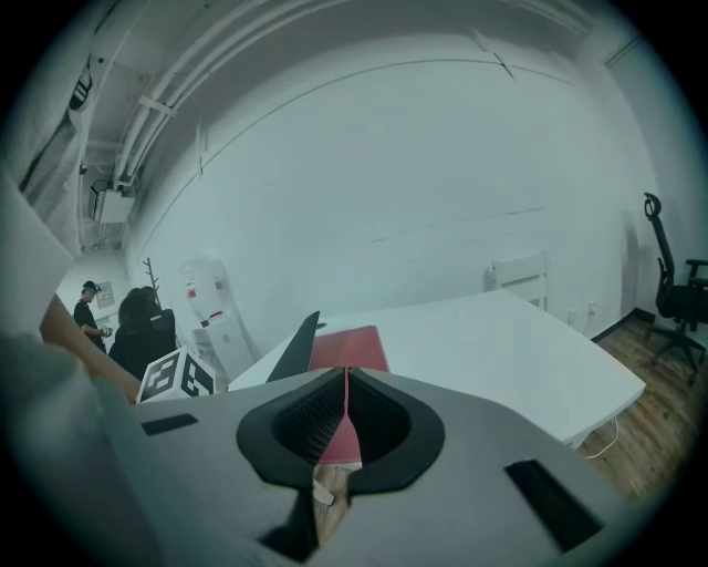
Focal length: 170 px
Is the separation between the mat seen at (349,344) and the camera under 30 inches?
Yes.
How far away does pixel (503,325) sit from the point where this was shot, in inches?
13.9 inches.
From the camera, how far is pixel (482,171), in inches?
24.1 inches.
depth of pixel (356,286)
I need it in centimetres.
87.4 centimetres.
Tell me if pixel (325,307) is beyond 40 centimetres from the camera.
Yes.
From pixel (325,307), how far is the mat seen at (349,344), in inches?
18.3 inches.
